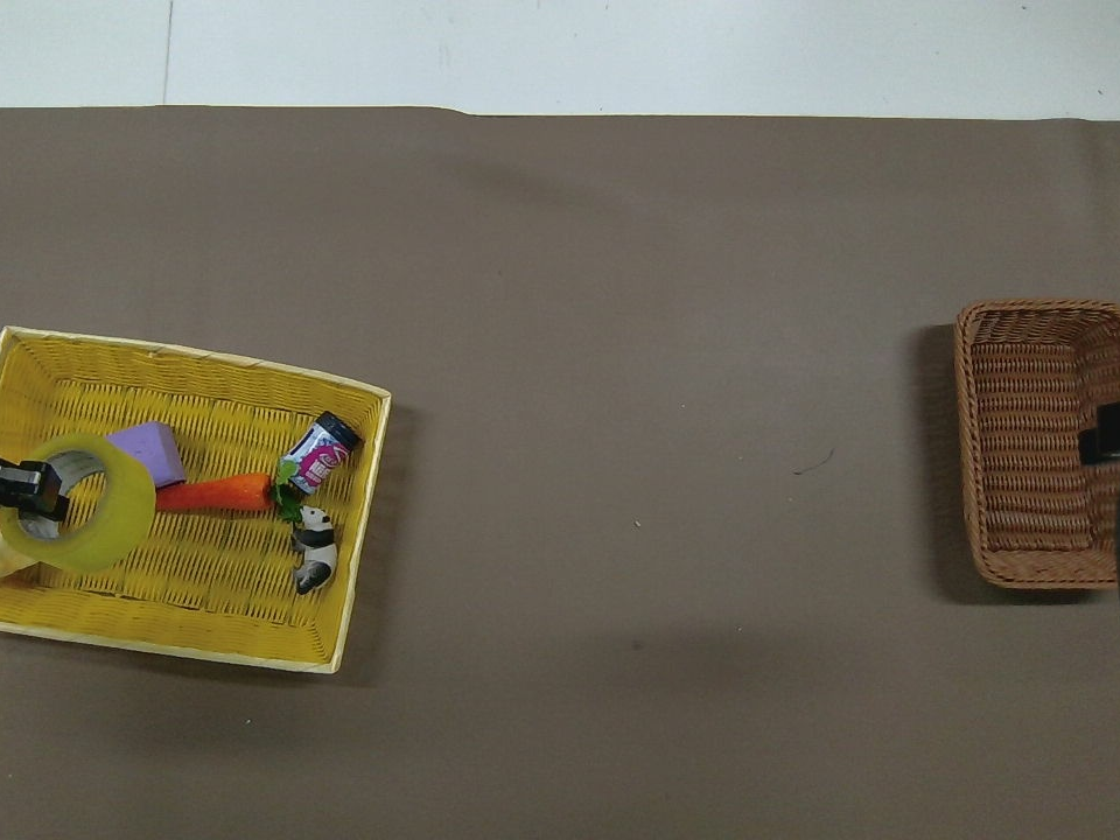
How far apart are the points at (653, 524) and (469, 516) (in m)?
0.20
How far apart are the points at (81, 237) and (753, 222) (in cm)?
76.2
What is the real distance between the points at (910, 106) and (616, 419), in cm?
51.1
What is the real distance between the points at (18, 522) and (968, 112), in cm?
108.6
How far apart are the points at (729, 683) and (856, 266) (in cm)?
48.2
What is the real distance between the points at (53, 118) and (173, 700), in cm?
67.4
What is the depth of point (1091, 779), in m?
0.83
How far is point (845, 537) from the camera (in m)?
0.86
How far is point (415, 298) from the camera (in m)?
0.90
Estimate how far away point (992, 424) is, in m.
0.86
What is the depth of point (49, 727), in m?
0.82
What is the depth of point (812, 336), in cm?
89.5
